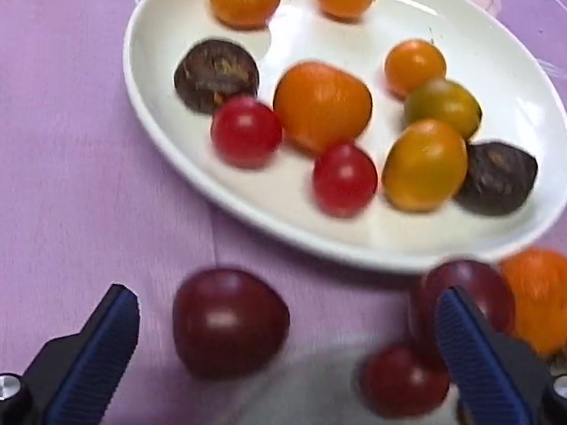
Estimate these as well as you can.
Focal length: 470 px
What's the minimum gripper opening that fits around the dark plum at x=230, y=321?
Approximately 1.6in.

